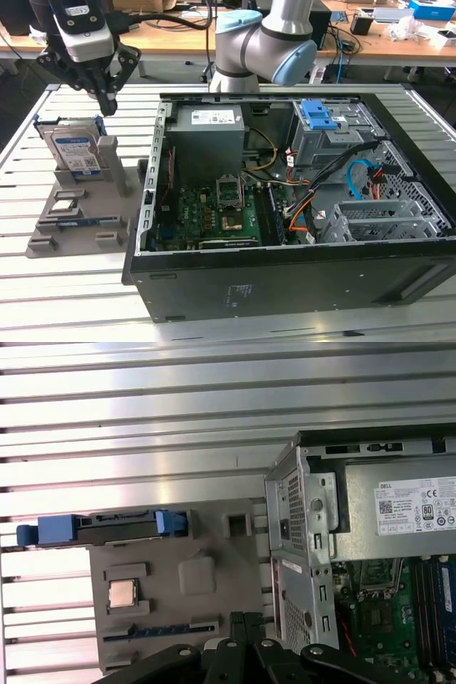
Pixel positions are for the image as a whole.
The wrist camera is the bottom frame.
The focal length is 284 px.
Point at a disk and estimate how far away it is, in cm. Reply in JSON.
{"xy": [107, 529], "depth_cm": 22.1}
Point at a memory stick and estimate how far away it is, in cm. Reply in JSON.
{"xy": [160, 629], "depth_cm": 35.2}
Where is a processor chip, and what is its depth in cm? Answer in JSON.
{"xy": [122, 593], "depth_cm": 35.5}
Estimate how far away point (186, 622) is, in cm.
36.4
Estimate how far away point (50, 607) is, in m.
0.37
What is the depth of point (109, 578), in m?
0.36
